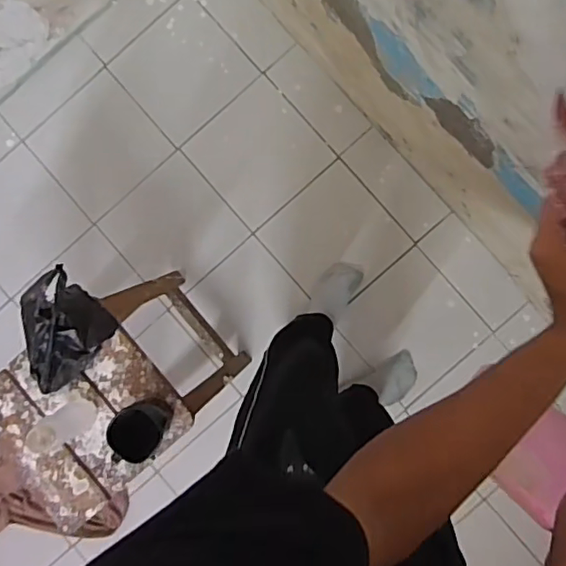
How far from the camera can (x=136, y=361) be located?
100.8 cm

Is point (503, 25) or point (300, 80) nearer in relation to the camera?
point (503, 25)

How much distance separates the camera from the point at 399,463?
1.494ft

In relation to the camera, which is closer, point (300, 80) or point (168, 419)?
point (168, 419)

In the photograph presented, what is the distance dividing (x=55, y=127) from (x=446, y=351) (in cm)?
119.9

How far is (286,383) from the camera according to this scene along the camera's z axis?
855 millimetres

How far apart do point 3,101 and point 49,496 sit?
1.035 meters

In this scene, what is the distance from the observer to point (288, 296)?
57.28 inches

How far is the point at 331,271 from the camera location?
1.455 meters

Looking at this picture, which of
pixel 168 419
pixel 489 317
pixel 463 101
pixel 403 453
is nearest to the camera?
pixel 403 453

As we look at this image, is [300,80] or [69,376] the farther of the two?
[300,80]

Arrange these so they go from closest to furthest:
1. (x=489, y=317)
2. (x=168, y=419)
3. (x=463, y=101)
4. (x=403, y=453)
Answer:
(x=403, y=453) < (x=463, y=101) < (x=168, y=419) < (x=489, y=317)

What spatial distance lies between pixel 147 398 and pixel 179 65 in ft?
3.003

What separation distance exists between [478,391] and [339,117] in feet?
3.572

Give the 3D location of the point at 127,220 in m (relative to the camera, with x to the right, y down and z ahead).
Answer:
(-0.407, -0.171, 1.522)

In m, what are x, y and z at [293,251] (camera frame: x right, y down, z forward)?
(0.033, -0.087, 1.465)

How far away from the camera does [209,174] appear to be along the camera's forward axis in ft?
4.869

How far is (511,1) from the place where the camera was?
0.452 metres

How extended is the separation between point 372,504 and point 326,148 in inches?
44.70

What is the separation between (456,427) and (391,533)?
98mm

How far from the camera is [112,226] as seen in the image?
152.6cm

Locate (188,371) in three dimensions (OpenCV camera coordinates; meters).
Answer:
(-0.239, 0.225, 1.520)

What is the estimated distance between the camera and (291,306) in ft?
4.758
